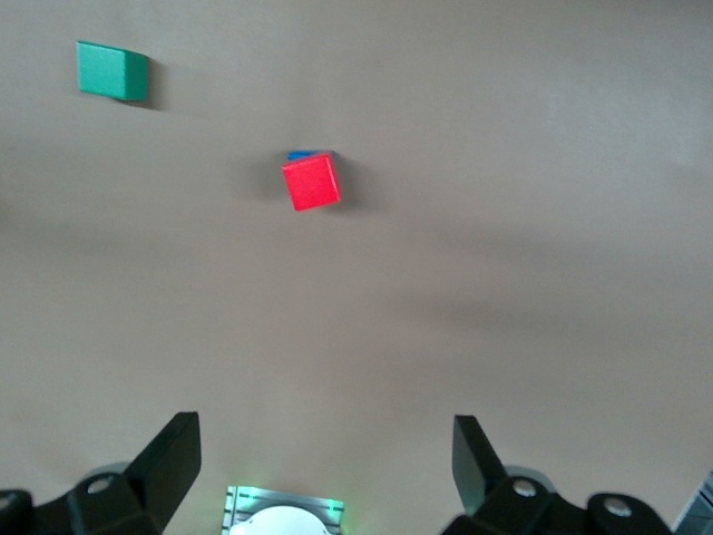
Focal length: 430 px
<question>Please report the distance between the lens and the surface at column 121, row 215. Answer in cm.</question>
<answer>55.1 cm</answer>
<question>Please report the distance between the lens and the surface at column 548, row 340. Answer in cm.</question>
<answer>62.3 cm</answer>
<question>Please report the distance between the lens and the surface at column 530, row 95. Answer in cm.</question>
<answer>51.1 cm</answer>
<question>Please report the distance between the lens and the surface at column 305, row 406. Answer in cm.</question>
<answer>65.4 cm</answer>
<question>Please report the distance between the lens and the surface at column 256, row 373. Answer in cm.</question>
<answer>63.3 cm</answer>
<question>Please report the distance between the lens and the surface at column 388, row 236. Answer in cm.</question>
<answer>56.7 cm</answer>
